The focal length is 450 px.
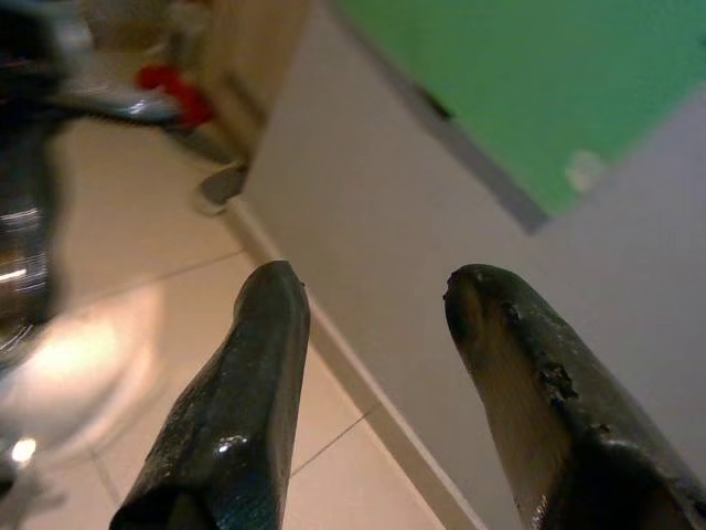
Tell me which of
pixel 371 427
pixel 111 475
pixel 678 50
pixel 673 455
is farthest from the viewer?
pixel 371 427

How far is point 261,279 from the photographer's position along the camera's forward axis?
0.287 ft

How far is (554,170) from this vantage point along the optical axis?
615mm

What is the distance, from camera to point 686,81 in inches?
19.40

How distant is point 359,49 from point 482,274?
33.35 inches

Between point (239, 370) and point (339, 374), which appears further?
point (339, 374)

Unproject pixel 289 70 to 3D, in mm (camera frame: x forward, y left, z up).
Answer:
(954, 136, 408)

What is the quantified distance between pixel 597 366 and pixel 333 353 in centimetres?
103.3

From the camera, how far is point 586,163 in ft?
1.921

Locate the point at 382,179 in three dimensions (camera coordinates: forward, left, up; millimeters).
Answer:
(864, -56, 157)

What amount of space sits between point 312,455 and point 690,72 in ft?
2.893

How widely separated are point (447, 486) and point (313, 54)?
0.947m

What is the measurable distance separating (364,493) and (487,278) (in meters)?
0.966

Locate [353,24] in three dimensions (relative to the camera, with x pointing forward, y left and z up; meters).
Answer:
(0.830, -0.001, 0.441)

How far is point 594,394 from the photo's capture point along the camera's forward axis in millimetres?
60

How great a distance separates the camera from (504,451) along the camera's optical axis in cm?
7.4

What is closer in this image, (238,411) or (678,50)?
(238,411)

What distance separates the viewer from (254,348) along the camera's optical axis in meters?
0.067

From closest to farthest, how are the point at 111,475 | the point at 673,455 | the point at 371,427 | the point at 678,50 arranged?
the point at 673,455 < the point at 678,50 < the point at 111,475 < the point at 371,427

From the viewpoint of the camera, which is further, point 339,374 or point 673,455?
point 339,374

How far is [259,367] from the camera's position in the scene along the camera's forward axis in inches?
2.53

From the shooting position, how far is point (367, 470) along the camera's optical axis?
0.956 meters

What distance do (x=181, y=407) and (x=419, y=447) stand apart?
1.017 m
